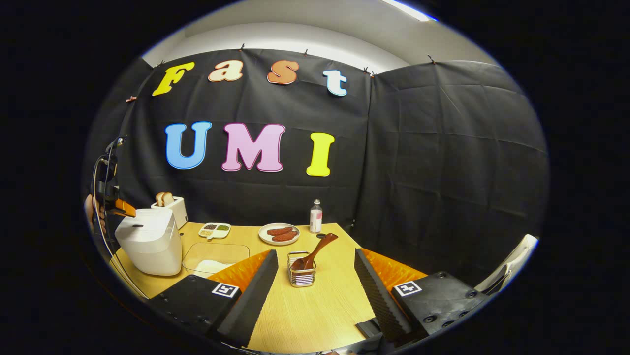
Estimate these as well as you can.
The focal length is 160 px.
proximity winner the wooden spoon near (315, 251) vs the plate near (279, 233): wooden spoon
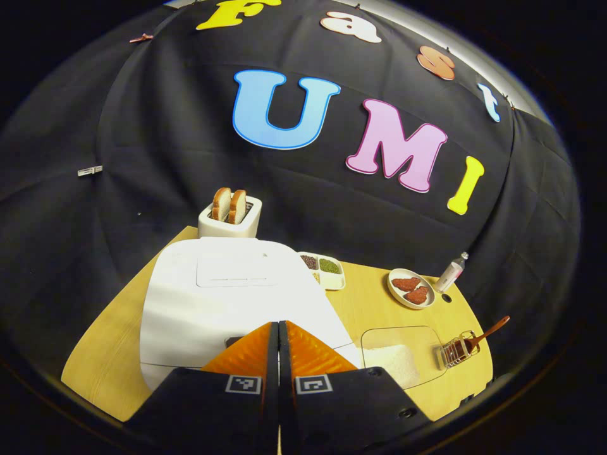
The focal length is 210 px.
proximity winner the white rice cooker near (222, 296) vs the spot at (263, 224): white rice cooker near (222, 296)
